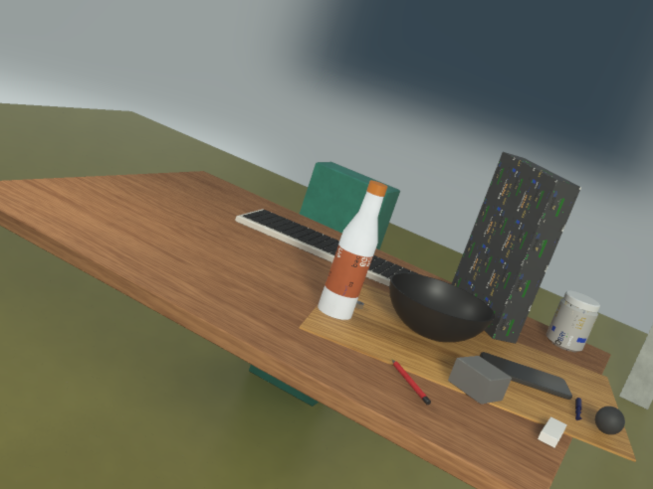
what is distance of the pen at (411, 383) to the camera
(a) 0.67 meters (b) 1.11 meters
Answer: (b) 1.11 meters
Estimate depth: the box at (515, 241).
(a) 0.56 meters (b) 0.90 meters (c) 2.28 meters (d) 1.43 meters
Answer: (d) 1.43 meters
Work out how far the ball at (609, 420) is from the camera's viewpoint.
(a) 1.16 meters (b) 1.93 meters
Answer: (a) 1.16 meters
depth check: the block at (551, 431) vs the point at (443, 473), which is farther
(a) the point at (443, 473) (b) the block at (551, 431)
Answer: (a) the point at (443, 473)
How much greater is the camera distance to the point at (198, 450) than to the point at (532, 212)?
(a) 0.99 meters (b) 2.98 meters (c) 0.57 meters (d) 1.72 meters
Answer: (a) 0.99 meters
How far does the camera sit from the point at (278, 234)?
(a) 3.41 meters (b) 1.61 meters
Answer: (b) 1.61 meters
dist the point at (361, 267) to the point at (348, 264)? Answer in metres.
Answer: 0.02 meters.
